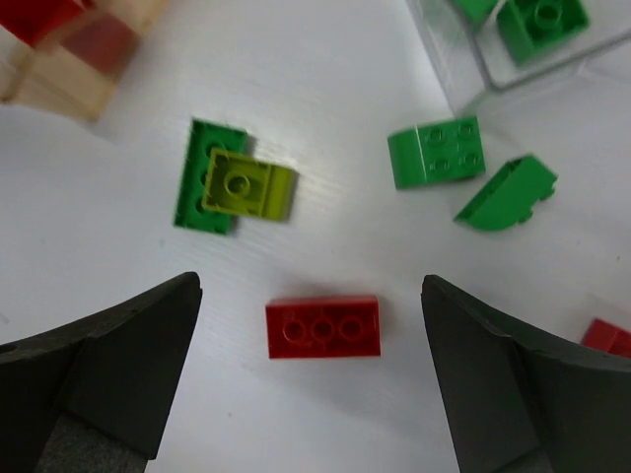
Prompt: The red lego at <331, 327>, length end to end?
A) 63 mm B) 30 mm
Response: A)

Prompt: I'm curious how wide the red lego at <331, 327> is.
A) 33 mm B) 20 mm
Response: A)

